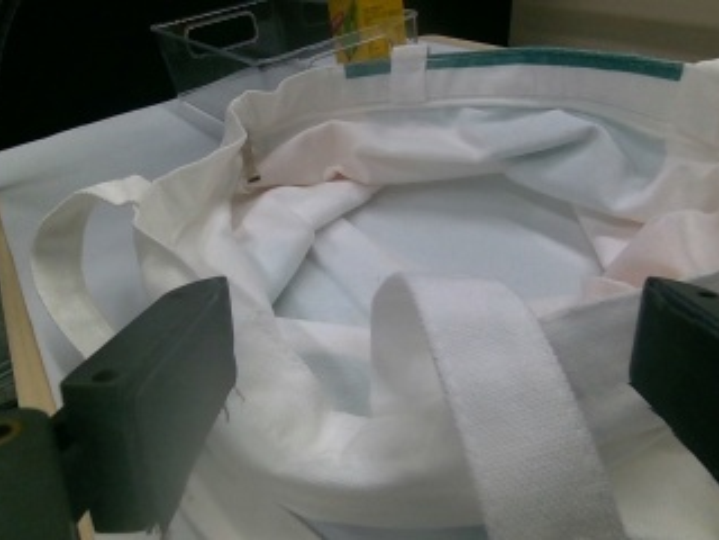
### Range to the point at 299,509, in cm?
13.9 centimeters

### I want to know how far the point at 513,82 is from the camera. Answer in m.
0.274 meters

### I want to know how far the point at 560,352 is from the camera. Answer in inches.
4.6 inches

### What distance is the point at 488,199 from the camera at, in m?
0.298 meters

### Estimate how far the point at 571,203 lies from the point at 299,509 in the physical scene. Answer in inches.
7.8 inches

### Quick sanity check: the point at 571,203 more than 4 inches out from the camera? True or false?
true

